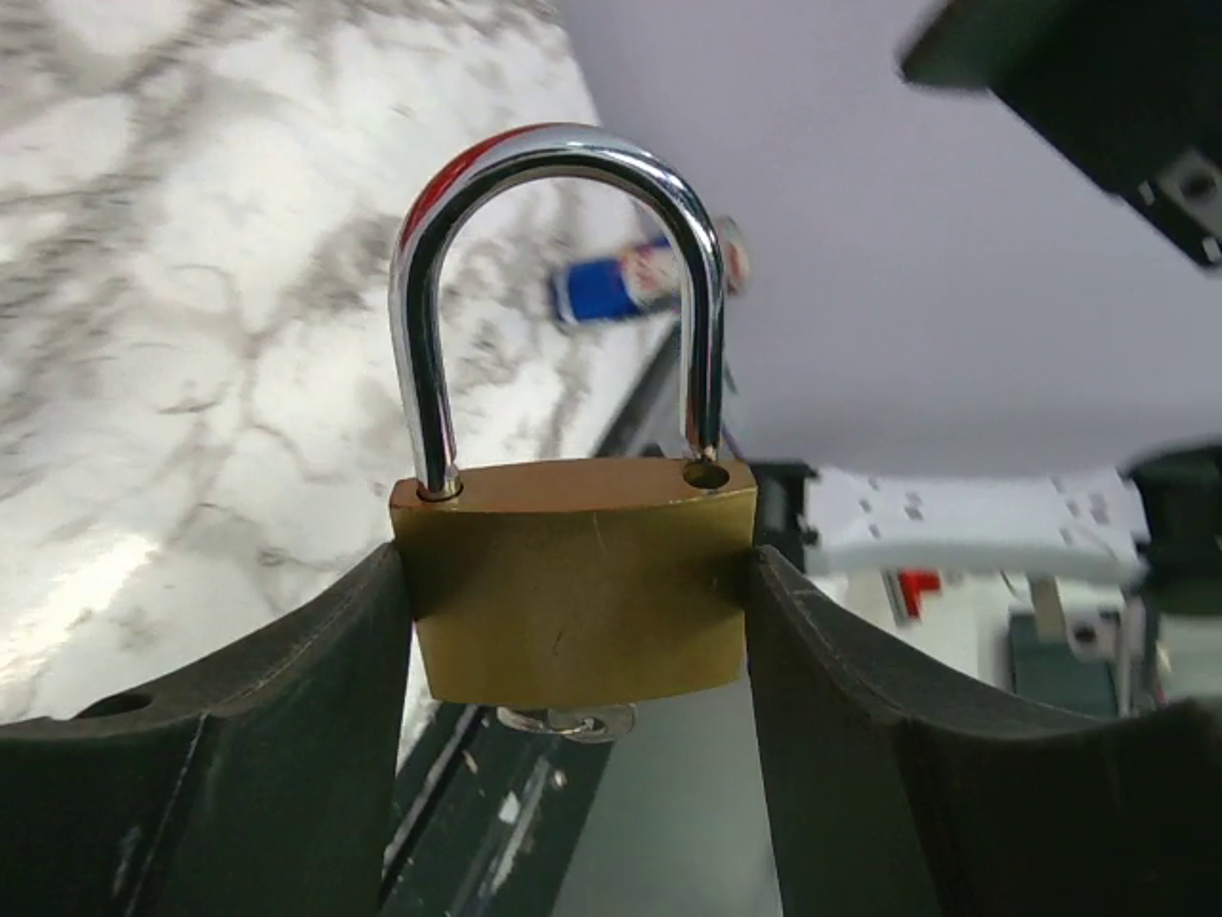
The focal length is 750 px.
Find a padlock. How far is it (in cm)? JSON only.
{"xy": [575, 583], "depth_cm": 13.8}
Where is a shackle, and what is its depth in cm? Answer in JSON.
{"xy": [541, 151], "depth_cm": 10.8}
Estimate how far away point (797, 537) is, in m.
0.481
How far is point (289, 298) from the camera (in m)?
0.342
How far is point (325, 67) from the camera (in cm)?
37.7
